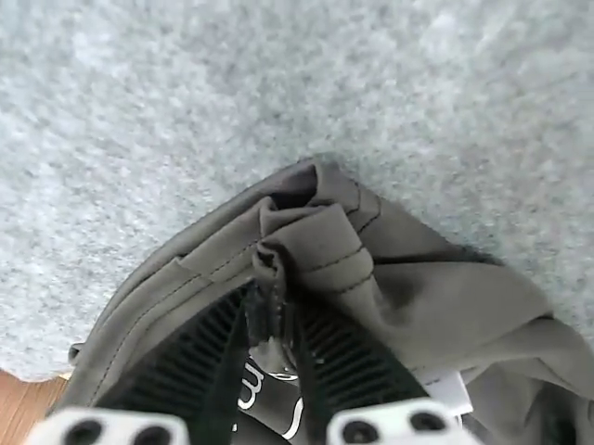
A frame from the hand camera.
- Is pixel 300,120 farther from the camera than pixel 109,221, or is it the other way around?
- pixel 109,221
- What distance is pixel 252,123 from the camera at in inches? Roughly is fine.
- about 4 inches
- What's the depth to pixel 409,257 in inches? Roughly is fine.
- about 5 inches
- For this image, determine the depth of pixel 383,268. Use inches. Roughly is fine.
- about 5 inches
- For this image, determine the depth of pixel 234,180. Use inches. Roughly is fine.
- about 5 inches
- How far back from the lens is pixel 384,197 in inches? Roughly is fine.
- about 4 inches
